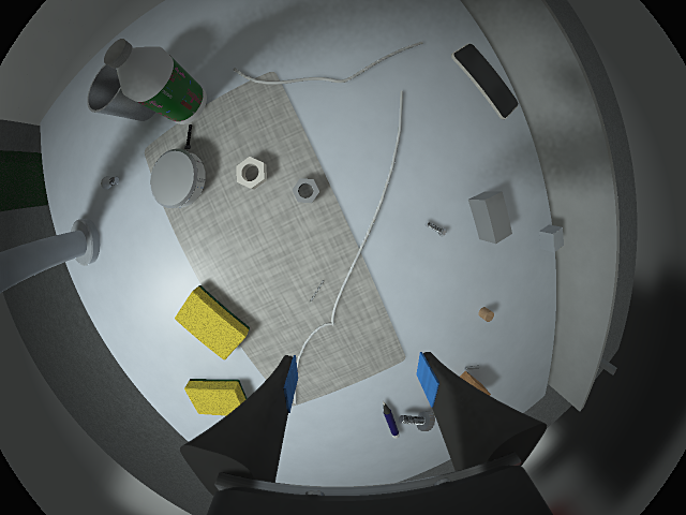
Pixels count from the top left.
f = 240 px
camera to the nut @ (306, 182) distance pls 31.1 cm
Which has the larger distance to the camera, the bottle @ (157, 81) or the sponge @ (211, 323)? The sponge
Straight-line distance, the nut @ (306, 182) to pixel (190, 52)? 32.9 cm
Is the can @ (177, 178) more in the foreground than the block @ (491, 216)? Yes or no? Yes
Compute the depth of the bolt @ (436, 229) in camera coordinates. 35.8 cm
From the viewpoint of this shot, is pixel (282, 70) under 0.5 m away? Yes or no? Yes
